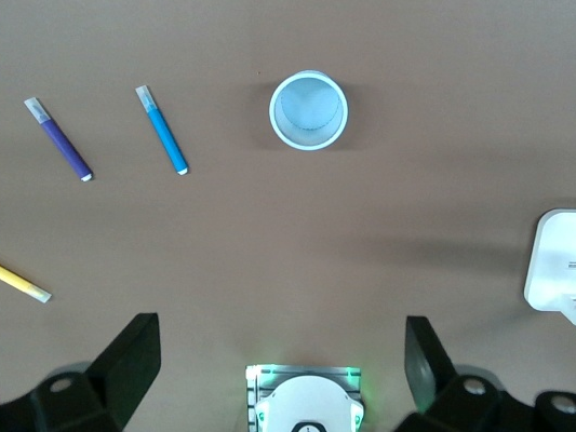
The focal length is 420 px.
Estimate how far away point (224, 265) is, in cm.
65.1
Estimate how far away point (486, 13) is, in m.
0.535
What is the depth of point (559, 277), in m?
0.630
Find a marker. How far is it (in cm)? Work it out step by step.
Location: (51, 129)
Edge pixels: (29, 99), (89, 179)
Apparent span = sqrt((89 - 29)**2 + (179 - 99)**2) = 100 px
True span ~ 13.4 cm
Distance = focal length * true span / apparent span = 420 * 13.4 / 100 = 56.3 cm
